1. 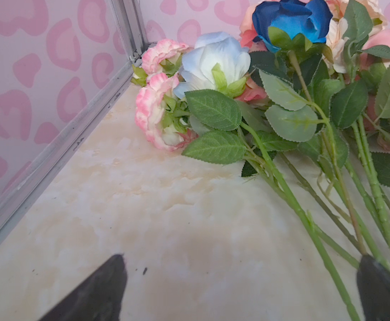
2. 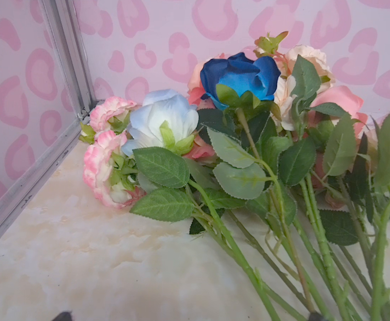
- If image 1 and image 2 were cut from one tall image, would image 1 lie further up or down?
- down
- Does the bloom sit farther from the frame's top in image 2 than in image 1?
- yes
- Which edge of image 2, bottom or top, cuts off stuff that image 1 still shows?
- bottom
